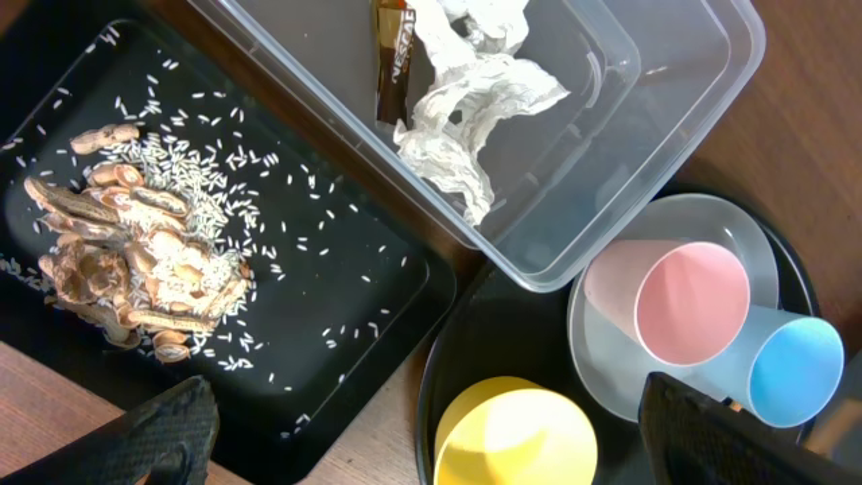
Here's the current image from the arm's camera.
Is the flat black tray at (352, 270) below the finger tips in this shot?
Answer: nope
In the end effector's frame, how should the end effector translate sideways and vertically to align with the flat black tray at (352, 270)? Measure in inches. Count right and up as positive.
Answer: -2, -3
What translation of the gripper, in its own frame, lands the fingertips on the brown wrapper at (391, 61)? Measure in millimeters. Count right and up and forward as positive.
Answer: -24, 56, 201
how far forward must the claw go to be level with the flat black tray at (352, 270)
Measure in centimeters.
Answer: 19
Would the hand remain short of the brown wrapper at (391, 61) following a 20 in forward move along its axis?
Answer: nope
